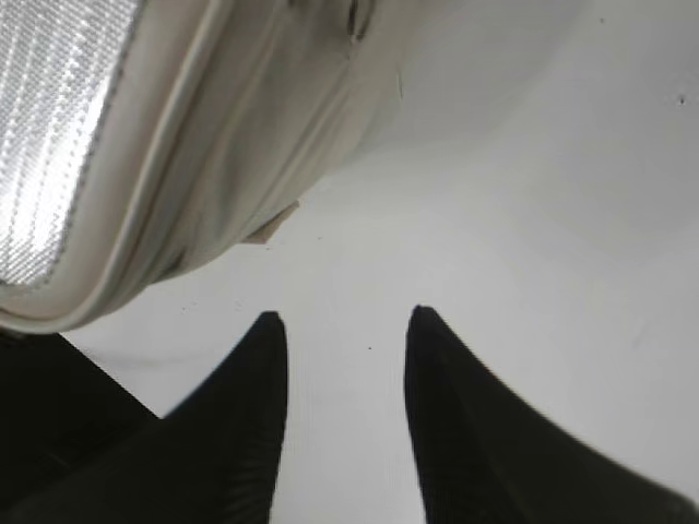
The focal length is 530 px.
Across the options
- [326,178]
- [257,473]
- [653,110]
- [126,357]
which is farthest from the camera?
[126,357]

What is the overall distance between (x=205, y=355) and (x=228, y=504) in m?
0.25

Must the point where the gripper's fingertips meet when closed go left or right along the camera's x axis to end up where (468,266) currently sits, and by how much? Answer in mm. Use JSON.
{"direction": "right", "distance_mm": 52}

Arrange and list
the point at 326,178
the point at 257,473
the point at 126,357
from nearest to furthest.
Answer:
1. the point at 257,473
2. the point at 326,178
3. the point at 126,357

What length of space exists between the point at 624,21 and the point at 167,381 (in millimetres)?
292

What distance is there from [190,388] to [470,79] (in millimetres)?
232

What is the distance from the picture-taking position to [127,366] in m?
0.33

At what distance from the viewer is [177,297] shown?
29.8 cm

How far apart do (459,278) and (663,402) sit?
96 mm

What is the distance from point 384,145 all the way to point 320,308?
89mm

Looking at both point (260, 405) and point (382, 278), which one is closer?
point (260, 405)

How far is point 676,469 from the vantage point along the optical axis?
0.23 meters

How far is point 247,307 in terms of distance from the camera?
284 mm

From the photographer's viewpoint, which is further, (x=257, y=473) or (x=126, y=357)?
(x=126, y=357)

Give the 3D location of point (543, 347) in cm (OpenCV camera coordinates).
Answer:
(8.3, 4.6, 23.4)

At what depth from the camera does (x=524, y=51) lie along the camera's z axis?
20.1 centimetres

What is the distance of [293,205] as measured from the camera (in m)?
0.26

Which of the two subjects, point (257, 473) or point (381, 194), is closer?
point (257, 473)

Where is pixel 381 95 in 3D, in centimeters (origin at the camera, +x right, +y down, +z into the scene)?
(1.2, -6.1, 22.4)

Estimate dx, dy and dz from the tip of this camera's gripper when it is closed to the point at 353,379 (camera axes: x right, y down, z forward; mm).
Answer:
(2, 45, 153)

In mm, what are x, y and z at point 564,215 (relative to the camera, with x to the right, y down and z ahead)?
(84, -11, 214)

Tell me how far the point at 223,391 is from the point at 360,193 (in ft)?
0.54

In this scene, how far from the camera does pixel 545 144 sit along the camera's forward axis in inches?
8.21

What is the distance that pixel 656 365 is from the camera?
220 millimetres

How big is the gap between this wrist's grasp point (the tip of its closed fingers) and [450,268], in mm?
125

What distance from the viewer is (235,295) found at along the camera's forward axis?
0.931 ft

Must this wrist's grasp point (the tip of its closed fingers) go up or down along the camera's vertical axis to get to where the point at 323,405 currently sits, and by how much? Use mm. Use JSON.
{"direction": "down", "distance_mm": 62}
